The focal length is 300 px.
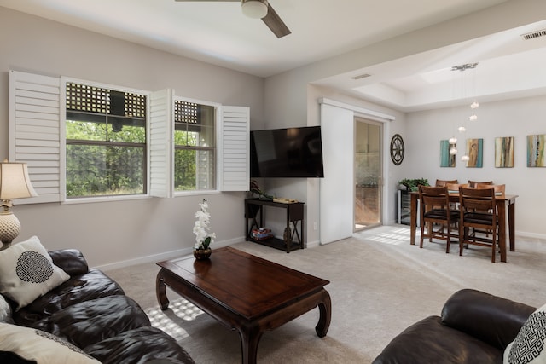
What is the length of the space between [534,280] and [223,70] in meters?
4.93

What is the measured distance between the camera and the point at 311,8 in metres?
3.02

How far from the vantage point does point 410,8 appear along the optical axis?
2998 mm

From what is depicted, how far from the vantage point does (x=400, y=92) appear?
6441 millimetres

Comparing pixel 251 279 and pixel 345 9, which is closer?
pixel 251 279

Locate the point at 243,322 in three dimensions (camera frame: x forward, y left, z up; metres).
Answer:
(1.77, 0.17, -0.84)

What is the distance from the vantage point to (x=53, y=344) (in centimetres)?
88

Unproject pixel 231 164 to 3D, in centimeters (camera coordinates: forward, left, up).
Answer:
(474, 66, 27)

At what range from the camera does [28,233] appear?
3.16m

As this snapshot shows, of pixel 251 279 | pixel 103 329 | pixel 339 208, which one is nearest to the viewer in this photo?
pixel 103 329

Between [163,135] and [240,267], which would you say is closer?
[240,267]

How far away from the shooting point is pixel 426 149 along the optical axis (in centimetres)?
696

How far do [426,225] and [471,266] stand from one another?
2426mm

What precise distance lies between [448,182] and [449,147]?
3.11 ft

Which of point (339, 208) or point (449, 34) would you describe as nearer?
point (449, 34)

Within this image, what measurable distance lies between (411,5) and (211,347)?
11.6 ft

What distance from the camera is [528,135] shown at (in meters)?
5.51

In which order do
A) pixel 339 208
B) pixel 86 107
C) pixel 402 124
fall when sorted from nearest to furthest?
pixel 86 107
pixel 339 208
pixel 402 124

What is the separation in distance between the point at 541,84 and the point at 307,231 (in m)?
4.57

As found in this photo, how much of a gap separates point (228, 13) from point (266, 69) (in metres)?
1.85

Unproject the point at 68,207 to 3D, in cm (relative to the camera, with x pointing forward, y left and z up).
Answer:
(340, 233, -29)

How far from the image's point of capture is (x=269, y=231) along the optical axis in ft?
16.8

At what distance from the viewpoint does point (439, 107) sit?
6625 mm
